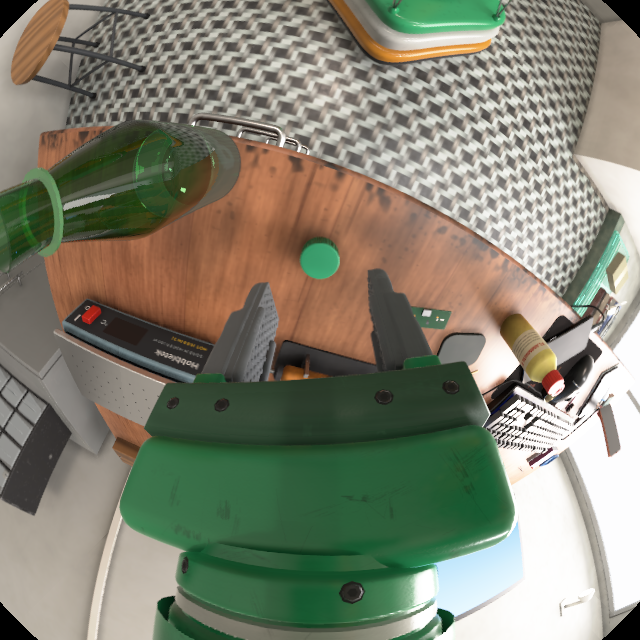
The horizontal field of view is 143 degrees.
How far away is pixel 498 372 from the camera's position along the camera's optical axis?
0.972ft

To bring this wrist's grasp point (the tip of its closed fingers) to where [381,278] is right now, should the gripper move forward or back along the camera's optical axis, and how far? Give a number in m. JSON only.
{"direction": "back", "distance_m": 0.024}

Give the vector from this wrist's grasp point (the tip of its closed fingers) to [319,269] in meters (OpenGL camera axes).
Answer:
(-0.001, 0.026, -0.049)

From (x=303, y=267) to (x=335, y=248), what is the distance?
0.030 metres

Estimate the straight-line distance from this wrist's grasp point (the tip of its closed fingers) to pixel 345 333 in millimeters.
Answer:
114

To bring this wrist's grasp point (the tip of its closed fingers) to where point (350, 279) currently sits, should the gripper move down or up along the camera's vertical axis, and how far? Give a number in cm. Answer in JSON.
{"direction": "up", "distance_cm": 2.2}

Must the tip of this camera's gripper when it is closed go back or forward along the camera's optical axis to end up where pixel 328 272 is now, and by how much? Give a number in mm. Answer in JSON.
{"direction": "forward", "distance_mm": 50}

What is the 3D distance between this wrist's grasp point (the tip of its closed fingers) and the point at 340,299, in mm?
87

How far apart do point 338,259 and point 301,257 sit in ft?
0.095

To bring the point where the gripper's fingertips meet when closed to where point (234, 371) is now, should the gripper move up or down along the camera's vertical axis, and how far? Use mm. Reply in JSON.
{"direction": "down", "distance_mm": 33}

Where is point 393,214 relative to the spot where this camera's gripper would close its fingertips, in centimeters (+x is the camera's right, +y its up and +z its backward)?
(5.9, 7.1, -3.7)

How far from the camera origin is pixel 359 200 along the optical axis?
0.185 metres

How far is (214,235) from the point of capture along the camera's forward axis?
20.3 cm

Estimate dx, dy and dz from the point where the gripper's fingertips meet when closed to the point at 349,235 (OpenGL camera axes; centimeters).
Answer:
(2.4, 5.5, -4.9)

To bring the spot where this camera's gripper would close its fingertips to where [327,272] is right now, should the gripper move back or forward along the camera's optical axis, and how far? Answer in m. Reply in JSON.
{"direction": "forward", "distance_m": 0.050}

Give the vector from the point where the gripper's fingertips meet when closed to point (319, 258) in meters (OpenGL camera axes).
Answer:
(-0.001, 0.033, -0.044)

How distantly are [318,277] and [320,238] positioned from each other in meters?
0.032

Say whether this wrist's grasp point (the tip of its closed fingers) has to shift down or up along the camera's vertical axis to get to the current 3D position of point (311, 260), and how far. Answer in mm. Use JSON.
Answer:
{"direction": "up", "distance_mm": 32}

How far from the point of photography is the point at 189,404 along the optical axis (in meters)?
0.066

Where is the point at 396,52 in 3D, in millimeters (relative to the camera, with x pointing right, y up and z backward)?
(226, 790, -437)
